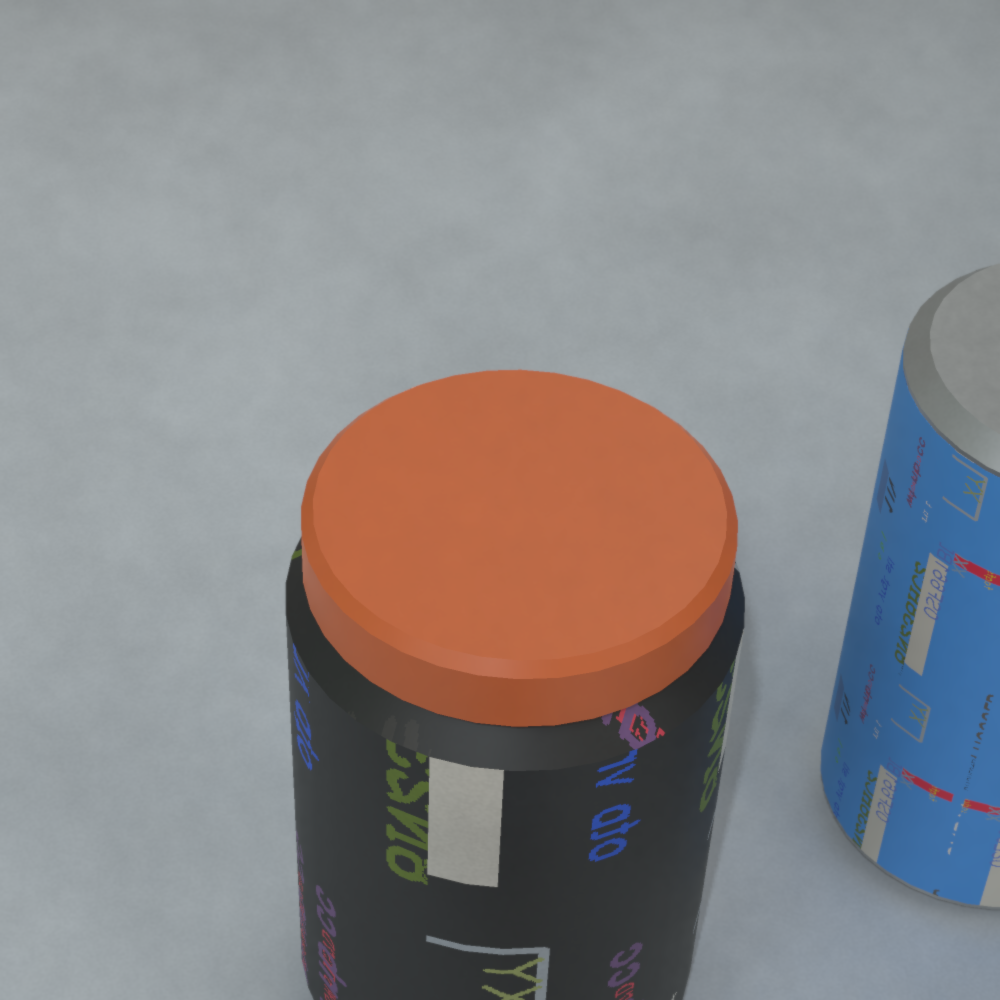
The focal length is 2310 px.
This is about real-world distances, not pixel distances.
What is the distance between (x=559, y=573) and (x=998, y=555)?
8.7cm

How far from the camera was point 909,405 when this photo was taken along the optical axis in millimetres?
405

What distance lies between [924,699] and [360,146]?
0.929 feet

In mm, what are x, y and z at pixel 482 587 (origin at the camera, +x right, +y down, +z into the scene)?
(-3, 14, 357)

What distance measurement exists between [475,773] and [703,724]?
0.040 metres

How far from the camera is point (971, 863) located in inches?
17.92

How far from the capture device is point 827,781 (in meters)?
0.480

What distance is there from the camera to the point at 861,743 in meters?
0.458

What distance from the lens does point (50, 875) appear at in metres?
0.467

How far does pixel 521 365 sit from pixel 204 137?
130 mm

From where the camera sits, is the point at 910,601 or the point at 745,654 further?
the point at 745,654

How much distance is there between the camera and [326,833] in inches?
15.51

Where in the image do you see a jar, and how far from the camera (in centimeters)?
[509,693], 34.9 centimeters

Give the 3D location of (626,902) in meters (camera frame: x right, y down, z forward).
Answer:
(0.021, 0.068, 0.391)

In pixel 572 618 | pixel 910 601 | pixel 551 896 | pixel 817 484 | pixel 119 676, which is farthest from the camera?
pixel 817 484

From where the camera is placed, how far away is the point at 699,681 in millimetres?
369

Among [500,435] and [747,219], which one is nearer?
[500,435]

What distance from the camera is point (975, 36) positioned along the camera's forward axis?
0.702 m
